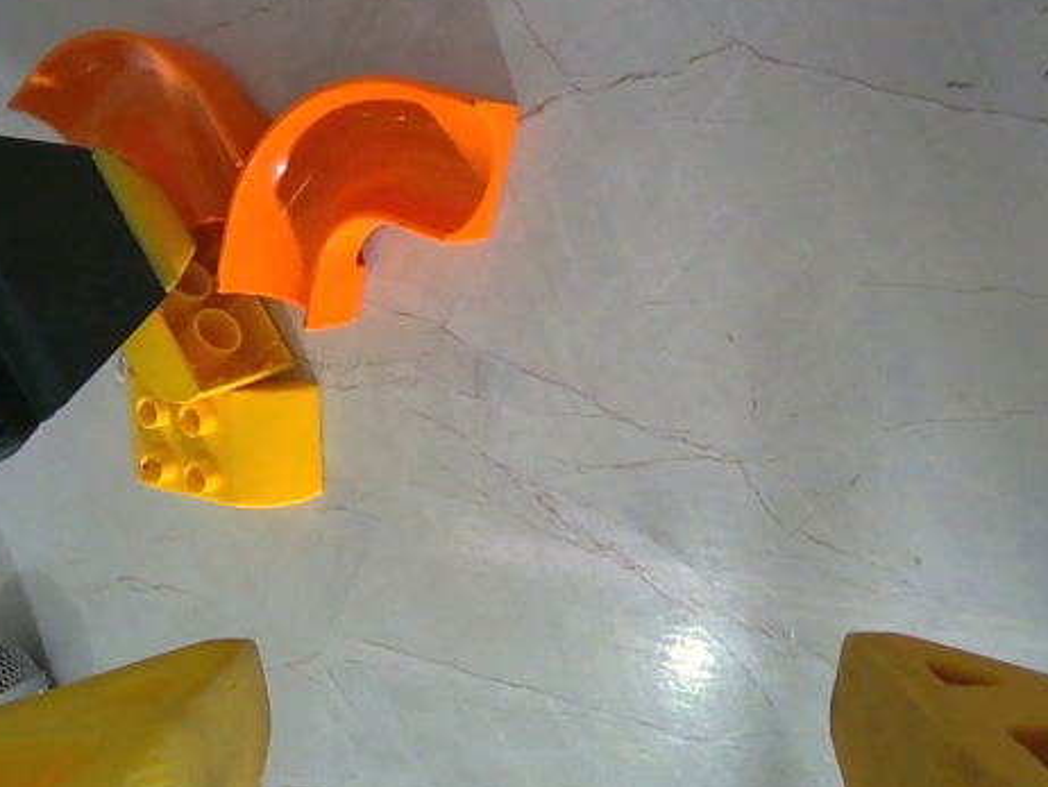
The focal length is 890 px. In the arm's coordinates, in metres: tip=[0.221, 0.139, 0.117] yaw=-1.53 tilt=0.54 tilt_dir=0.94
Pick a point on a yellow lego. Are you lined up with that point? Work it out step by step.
Yellow lego: pixel (239, 447)
Going straight down, the gripper lands at: (761, 449)
Gap right in the picture ≈ -0.133 m
Gap up in the picture ≈ -0.008 m
Picture right, in the arm's axes = (cos(yaw), sin(yaw)) = (cos(-1.53), sin(-1.53)) = (0.041, -0.999)
Picture up, in the arm's axes = (-sin(yaw), cos(yaw)) = (0.999, 0.041)
Move = gap right × picture right + gap up × picture up = -0.133 × (0.041, -0.999) + (-0.008) × (0.999, 0.041) = (-0.013, 0.133) m
New position = tip + move = (0.221, 0.139) + (-0.013, 0.133) = (0.208, 0.272) m
Length of the move = √((-0.013)² + 0.133²) = 0.134 m
Lined up (within 0.02 m)? 0.134 ≥ 0.02, so no
